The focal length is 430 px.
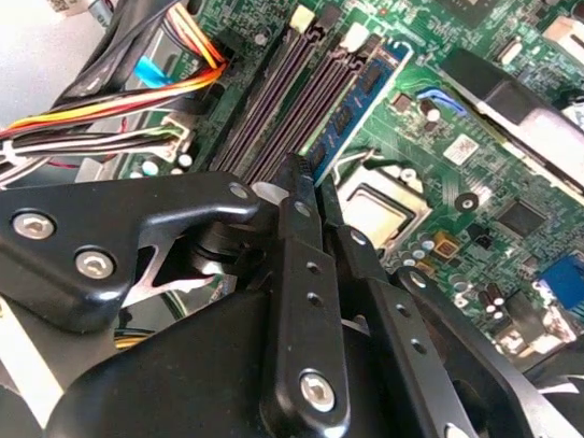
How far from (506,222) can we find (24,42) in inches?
9.98

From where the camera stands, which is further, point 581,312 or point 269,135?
point 581,312

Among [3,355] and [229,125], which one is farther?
[229,125]

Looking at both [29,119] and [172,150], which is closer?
[29,119]

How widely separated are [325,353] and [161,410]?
2.9 centimetres

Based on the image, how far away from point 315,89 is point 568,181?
99 mm

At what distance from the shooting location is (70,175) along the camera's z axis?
22.7cm

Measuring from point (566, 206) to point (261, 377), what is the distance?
0.688ft

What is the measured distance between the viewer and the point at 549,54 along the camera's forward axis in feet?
0.589

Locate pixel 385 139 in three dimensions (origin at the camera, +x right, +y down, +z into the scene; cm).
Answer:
(4.4, -3.7, 20.2)

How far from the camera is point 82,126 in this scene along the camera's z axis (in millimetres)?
150

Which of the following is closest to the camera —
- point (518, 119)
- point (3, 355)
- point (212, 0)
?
point (3, 355)

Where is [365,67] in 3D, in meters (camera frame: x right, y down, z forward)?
(0.027, -0.056, 0.156)

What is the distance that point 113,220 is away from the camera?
8.3cm

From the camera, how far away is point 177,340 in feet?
0.230

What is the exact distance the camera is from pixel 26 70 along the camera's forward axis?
19.9cm

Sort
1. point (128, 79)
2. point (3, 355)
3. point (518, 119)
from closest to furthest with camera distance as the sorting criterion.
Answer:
point (3, 355) < point (518, 119) < point (128, 79)

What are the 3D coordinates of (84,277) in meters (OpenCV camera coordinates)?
(-0.034, 0.010, 0.068)

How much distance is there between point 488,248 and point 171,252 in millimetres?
185

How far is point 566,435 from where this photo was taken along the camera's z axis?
0.088 meters

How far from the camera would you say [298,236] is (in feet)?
0.372

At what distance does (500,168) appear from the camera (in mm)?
209
